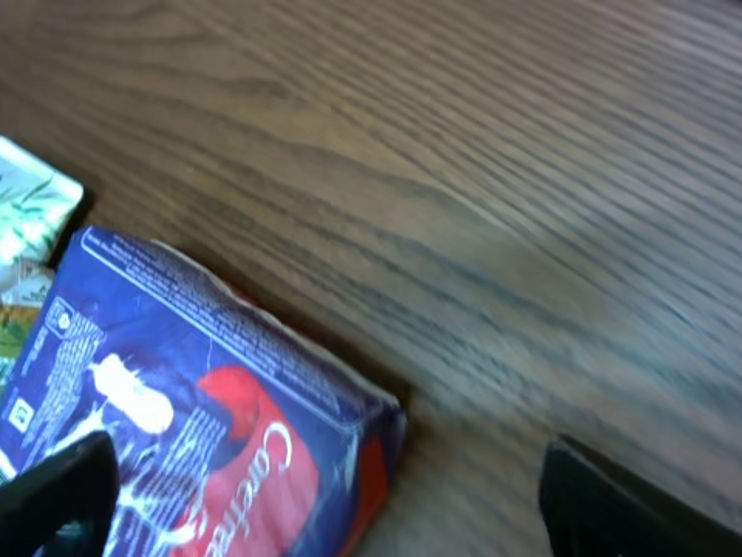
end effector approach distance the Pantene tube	14.8cm.
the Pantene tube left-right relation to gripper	Left.
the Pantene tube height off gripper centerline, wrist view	0.7cm up.
